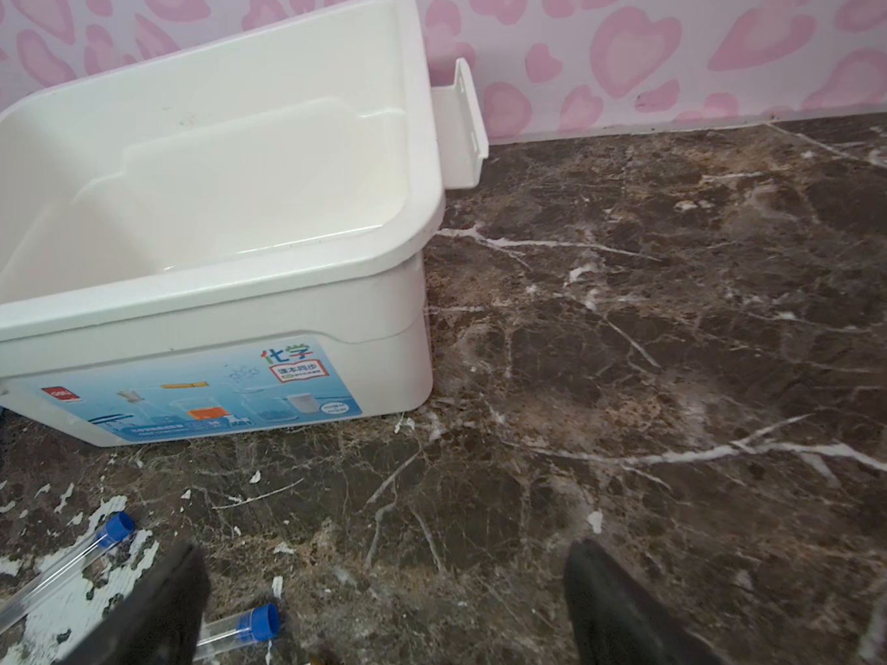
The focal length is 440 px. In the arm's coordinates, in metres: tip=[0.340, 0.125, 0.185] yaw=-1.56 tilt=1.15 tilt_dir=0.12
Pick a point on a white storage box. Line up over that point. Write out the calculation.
White storage box: at (171, 327)
Going straight down, the gripper lands at: (459, 636)
Error right in the picture ≈ -0.105 m
Error up in the picture ≈ 0.103 m
Picture right, in the arm's axes = (cos(yaw), sin(yaw)) = (cos(-1.56), sin(-1.56)) = (0.011, -1.000)
Picture up, in the arm's axes = (-sin(yaw), cos(yaw)) = (1.000, 0.011)
Move = error right × picture right + error up × picture up = -0.105 × (0.011, -1.000) + 0.103 × (1.000, 0.011) = (0.102, 0.106) m
Target = tip + move = (0.340, 0.125) + (0.102, 0.106) = (0.442, 0.231) m
Length of the move = √(0.102² + 0.106²) = 0.147 m
Lined up before moving (within 0.02 m)? 0.147 ≥ 0.02, so no
